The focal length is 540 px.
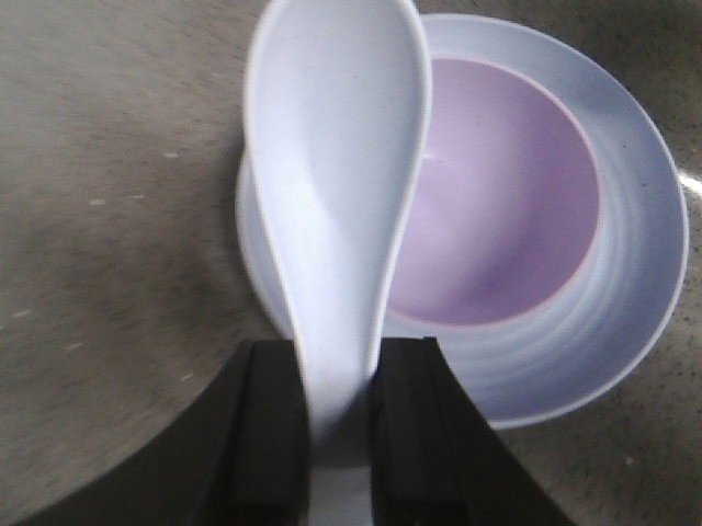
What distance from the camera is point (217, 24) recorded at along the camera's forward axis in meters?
0.357

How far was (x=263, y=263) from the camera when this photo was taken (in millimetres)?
261

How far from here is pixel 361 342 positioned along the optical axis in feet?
0.347

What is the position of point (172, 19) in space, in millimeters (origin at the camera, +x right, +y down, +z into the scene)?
(-108, -147, 359)

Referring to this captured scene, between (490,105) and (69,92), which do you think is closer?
(490,105)

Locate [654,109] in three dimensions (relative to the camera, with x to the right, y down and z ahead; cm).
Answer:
(19.5, -8.2, 33.7)

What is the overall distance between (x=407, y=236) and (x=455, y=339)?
0.060 metres

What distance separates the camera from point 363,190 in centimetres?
11.2

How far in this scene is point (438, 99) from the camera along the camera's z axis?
0.286 meters

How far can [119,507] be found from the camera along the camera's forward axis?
0.205ft

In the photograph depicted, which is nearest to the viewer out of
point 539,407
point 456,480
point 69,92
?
point 456,480

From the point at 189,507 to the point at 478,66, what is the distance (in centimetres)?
25.2

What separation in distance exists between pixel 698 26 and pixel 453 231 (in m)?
0.232

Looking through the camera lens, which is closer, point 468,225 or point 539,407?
point 539,407

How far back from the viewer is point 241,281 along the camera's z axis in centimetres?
29.4

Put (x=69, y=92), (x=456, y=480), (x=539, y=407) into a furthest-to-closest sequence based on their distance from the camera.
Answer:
1. (x=69, y=92)
2. (x=539, y=407)
3. (x=456, y=480)

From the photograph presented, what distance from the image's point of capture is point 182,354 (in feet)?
0.920

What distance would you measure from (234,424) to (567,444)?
0.235 m

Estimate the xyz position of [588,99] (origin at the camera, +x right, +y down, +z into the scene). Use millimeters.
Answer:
(143, -81, 311)

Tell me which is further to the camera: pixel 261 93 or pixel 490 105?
pixel 490 105

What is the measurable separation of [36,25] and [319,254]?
0.348m

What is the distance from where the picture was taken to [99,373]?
0.278 meters

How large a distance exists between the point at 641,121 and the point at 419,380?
263mm
